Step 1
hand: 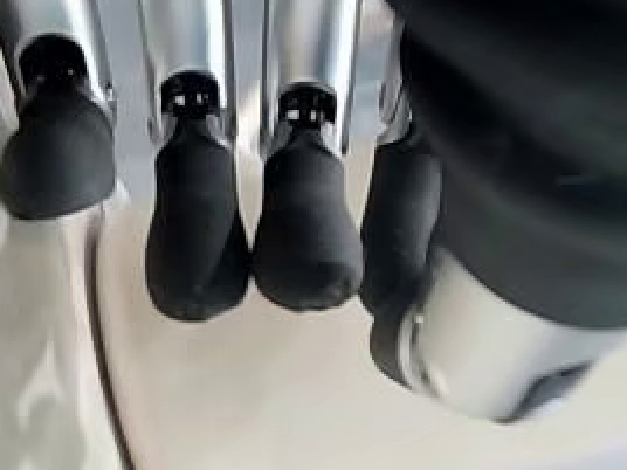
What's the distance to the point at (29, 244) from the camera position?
About 141 mm from the camera.
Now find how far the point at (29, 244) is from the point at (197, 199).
My estimate is 39 mm.
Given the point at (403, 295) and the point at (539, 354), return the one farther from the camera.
It's the point at (403, 295).
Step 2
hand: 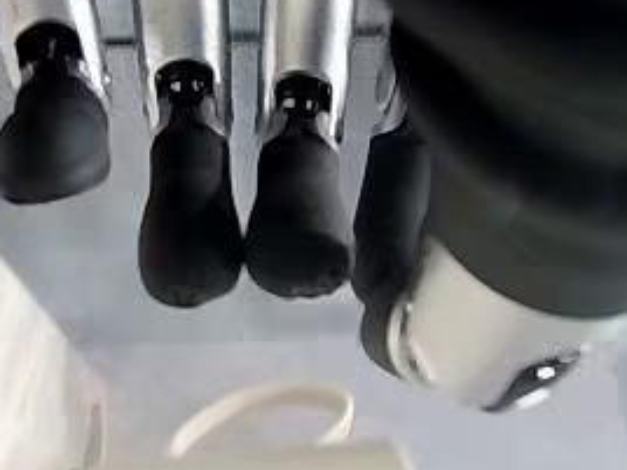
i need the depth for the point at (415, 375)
Somewhere near 125 mm.
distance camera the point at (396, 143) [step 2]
It's about 133 mm away.
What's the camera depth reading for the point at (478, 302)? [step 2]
About 87 mm from the camera.
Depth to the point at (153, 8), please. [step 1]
Around 127 mm.
